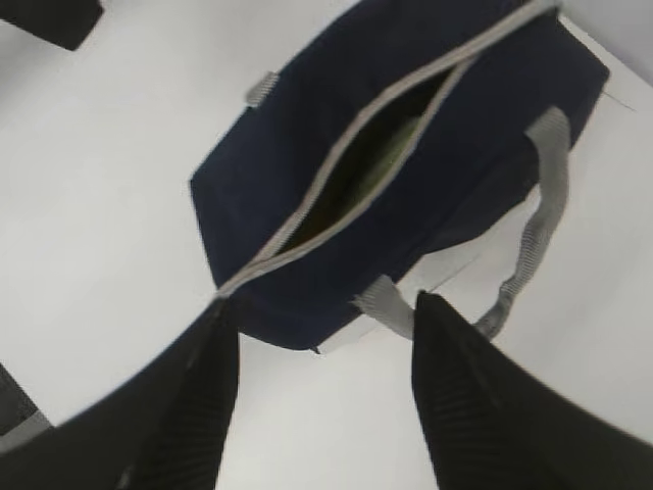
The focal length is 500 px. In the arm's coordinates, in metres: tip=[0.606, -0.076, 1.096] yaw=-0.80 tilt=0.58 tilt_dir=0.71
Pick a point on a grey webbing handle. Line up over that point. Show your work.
Grey webbing handle: at (382, 301)
Going straight down, the gripper lands at: (311, 318)
Error right in the image ≈ 0.032 m
Error up in the image ≈ 0.008 m
Image right, in the arm's axes = (cos(yaw), sin(yaw)) = (cos(-0.80), sin(-0.80)) = (0.697, -0.717)
Image up, in the arm's axes = (-sin(yaw), cos(yaw)) = (0.717, 0.697)
Move = error right × image right + error up × image up = 0.032 × (0.697, -0.717) + 0.008 × (0.717, 0.697) = (0.028, -0.017) m
New position = tip + move = (0.606, -0.076) + (0.028, -0.017) = (0.634, -0.093) m
Distance to move = √(0.028² + (-0.017)²) = 0.033 m
Lined up already (within 0.02 m)? 0.033 ≥ 0.02, so no
